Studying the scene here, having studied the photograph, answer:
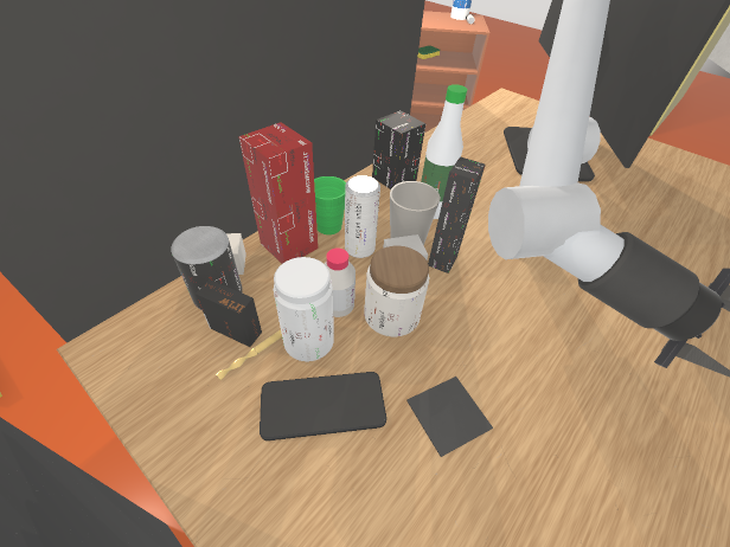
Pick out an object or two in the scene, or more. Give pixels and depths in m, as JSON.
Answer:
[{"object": "phone", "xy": [321, 405], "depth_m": 0.483}, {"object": "box", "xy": [455, 212], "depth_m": 0.572}, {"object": "cup", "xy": [412, 200], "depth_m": 0.657}, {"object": "bottle", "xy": [341, 281], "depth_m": 0.533}]

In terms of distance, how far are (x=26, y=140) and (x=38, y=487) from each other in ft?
1.765

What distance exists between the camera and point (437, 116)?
2.053 metres

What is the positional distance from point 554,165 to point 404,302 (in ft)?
0.750

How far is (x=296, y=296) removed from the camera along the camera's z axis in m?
0.433

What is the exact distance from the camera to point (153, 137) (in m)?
0.805

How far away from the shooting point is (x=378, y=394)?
49.6 centimetres

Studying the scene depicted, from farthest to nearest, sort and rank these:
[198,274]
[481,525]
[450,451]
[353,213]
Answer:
[353,213] → [198,274] → [450,451] → [481,525]

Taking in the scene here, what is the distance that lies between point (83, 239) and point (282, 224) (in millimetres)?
501

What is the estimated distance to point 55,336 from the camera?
4.637 ft

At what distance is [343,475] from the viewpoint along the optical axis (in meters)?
0.438

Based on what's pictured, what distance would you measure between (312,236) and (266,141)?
17.4 cm

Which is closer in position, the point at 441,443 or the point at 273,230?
the point at 441,443

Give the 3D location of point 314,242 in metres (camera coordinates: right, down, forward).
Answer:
(-0.086, -0.053, 0.667)

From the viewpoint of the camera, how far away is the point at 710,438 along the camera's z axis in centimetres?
48.7

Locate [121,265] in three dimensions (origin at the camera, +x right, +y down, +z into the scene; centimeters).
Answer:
(-55.9, -1.8, 89.7)

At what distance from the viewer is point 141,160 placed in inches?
31.90

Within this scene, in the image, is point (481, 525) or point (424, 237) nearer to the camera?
point (481, 525)
